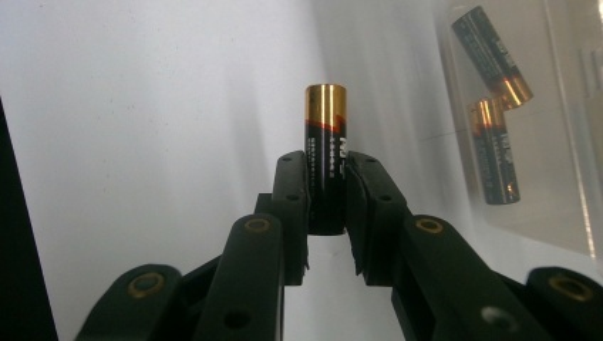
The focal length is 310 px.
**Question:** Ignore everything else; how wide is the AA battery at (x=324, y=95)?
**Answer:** 1.1 cm

